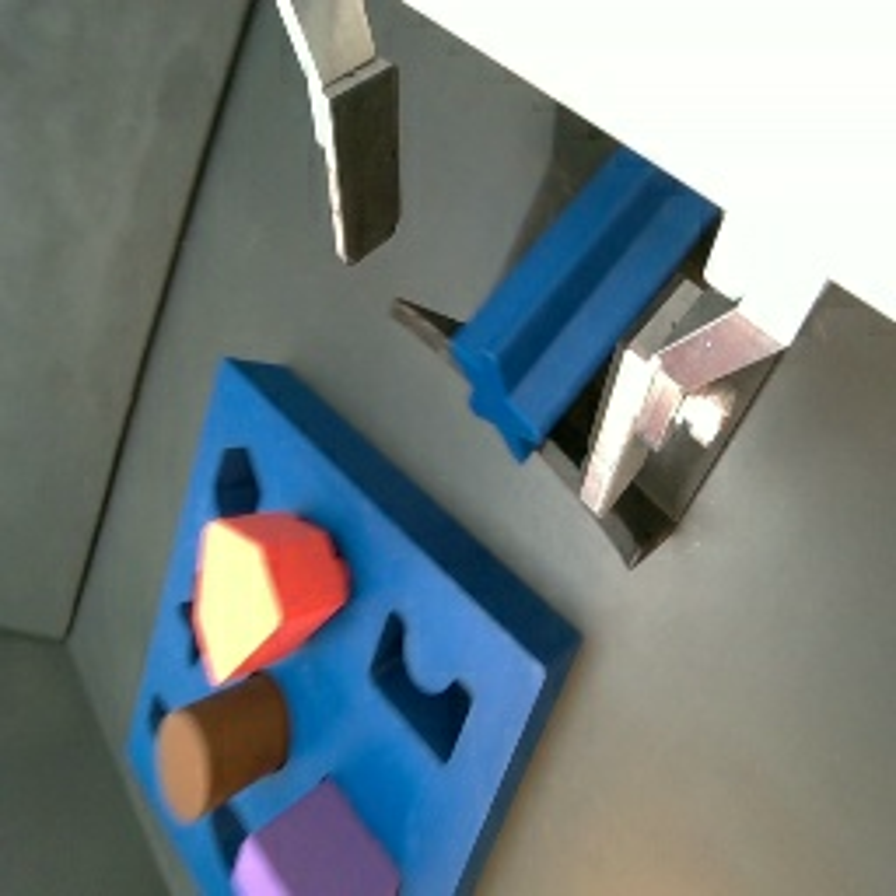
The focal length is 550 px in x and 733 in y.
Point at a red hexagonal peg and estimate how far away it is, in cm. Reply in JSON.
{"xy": [267, 582], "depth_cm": 22.9}
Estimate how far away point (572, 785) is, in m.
0.26
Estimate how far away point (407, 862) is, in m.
0.25
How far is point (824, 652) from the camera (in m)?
0.21
